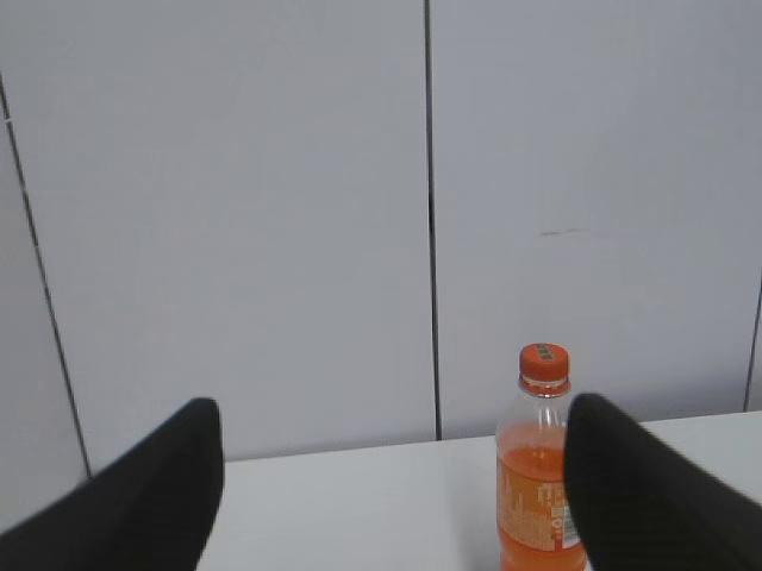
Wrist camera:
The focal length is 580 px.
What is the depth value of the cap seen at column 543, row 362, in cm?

It's roughly 35.7 centimeters from the lens.

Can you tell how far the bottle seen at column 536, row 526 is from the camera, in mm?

369 millimeters from the camera.

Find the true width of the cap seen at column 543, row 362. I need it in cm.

It measures about 2.8 centimeters.

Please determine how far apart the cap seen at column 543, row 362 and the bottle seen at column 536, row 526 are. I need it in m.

About 0.105 meters, straight-line.

